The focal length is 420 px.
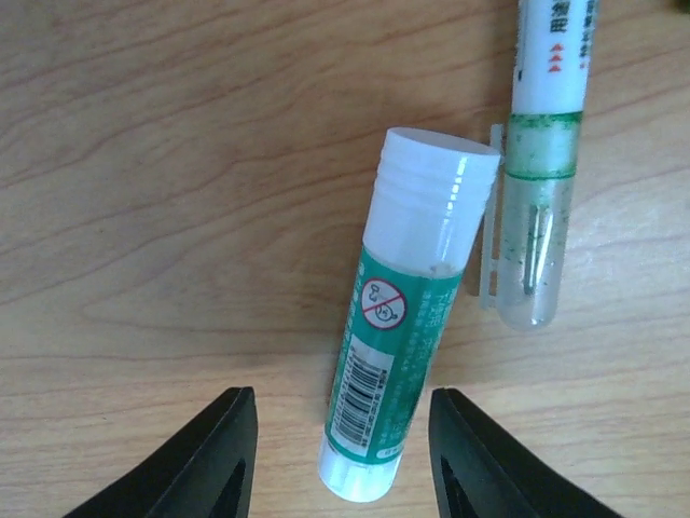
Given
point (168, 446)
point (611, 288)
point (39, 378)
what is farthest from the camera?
point (39, 378)

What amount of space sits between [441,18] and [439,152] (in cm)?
2.7

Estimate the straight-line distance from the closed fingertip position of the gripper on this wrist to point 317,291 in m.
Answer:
0.028

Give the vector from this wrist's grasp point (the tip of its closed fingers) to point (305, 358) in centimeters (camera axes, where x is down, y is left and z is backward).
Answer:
(-1.0, 1.0, -1.0)

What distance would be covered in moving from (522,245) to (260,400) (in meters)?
0.076

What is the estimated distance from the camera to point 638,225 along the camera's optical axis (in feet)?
0.274

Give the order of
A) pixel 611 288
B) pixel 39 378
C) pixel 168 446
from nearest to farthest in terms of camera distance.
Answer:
pixel 168 446
pixel 611 288
pixel 39 378

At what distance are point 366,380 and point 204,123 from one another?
2.39 inches

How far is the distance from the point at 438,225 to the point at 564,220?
25mm

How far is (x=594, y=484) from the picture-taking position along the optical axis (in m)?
0.112

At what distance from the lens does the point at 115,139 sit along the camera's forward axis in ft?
0.287

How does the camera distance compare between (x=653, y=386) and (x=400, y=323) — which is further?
(x=653, y=386)

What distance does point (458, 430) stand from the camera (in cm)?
7.3

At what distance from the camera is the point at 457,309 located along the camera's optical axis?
9.5cm

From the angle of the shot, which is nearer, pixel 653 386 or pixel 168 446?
pixel 168 446

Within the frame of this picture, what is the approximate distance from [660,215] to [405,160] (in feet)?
0.181

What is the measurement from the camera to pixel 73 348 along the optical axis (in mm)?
112

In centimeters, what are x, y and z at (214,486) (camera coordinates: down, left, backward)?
(3.6, 2.0, -6.6)

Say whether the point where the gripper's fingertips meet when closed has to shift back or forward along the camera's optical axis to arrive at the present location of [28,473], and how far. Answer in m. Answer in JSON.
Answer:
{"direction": "forward", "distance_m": 0.040}

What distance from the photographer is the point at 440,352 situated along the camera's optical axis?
0.100m

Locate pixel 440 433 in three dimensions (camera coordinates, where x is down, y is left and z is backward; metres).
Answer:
(0.034, -0.019, -0.082)

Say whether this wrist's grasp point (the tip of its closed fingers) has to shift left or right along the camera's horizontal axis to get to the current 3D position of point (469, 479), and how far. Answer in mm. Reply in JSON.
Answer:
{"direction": "right", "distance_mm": 20}

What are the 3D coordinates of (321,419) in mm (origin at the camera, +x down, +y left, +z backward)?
(42, 5, -113)

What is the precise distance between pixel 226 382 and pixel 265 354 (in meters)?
0.015

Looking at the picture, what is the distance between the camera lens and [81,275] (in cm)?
10.2

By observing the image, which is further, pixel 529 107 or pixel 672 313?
pixel 672 313

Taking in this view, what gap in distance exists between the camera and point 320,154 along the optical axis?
0.084m
